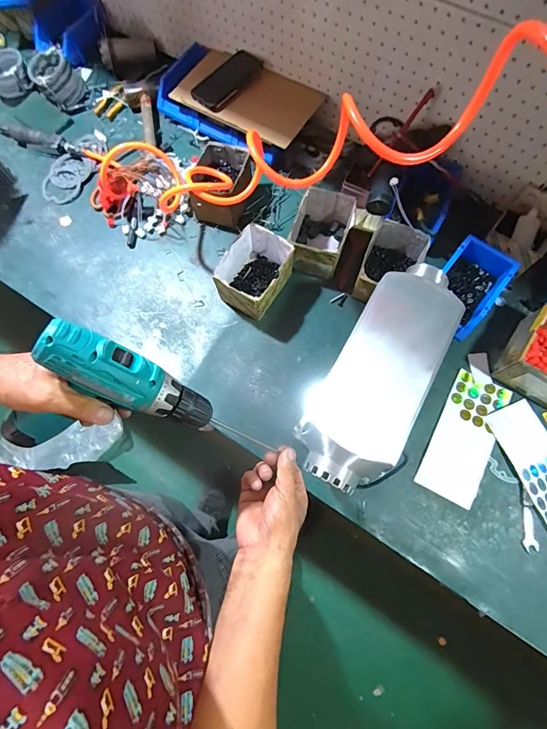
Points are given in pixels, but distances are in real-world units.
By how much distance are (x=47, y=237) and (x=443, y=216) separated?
2.925 feet

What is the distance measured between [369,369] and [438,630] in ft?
3.69

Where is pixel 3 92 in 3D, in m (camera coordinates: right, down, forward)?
(-0.702, -0.706, 0.942)

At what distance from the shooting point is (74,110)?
0.96 m

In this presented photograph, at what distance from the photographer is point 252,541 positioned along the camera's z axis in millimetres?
425

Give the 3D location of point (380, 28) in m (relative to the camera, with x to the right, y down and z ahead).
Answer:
(0.198, -0.622, 0.670)

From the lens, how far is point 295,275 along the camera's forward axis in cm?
79.6

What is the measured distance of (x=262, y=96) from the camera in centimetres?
83.9

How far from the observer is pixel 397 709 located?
114.8 cm

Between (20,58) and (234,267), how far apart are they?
0.82 metres

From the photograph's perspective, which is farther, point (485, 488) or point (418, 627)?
point (418, 627)

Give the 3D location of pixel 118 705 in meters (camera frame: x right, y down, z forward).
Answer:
(-0.085, 0.187, 0.199)

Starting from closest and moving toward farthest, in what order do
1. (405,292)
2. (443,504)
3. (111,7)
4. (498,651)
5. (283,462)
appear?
(283,462), (405,292), (443,504), (111,7), (498,651)

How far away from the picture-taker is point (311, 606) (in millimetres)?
1256

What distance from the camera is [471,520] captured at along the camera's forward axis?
2.139 feet

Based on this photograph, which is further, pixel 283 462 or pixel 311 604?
pixel 311 604

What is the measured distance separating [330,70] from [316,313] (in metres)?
0.53

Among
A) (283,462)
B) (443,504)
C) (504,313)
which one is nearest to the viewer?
(283,462)

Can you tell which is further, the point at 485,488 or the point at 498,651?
the point at 498,651

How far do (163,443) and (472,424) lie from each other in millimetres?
1116

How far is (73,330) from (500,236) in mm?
764

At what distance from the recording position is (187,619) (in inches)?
13.96

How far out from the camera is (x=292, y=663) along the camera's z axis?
1218 mm
